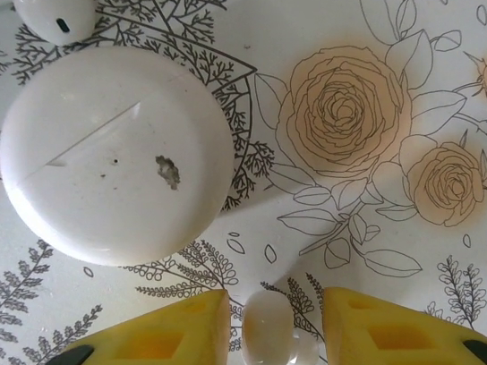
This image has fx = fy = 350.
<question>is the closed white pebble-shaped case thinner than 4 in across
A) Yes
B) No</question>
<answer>A</answer>
